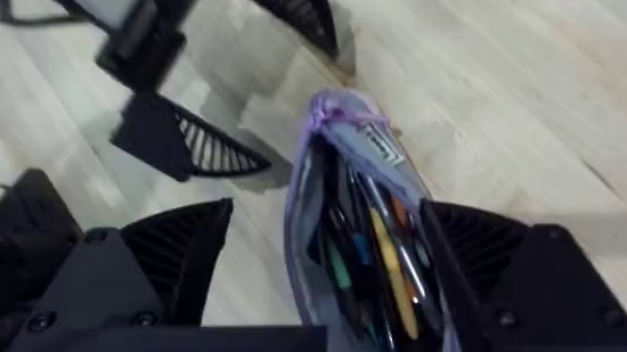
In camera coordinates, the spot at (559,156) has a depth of 31 centimeters.
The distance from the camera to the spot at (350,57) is 36 centimeters.
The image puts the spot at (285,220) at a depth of 27 centimeters.
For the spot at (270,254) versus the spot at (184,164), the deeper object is the spot at (270,254).
